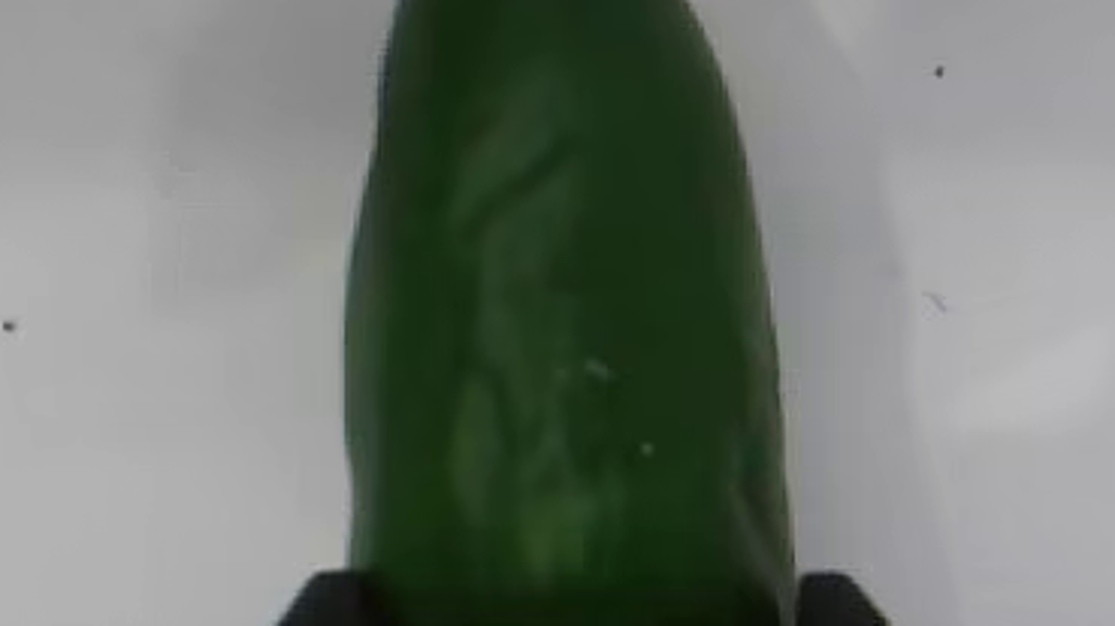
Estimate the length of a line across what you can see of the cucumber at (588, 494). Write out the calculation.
True size ≈ 3.3 cm
Edges: (355, 504), (784, 486)
Size in the image = √((784 - 355)² + (504 - 486)²) = 429 px
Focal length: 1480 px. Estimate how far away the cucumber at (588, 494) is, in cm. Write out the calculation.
Distance from the camera = focal length · true size / size in the image = 1480 · 3.3 / 429 = 11.4 cm
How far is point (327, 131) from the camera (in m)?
0.153
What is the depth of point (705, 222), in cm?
11.2
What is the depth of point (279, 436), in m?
0.158
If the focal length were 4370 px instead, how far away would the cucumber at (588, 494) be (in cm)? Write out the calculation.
Distance from the camera = focal length · true size / size in the image = 4370 · 3.3 / 429 = 33.6 cm
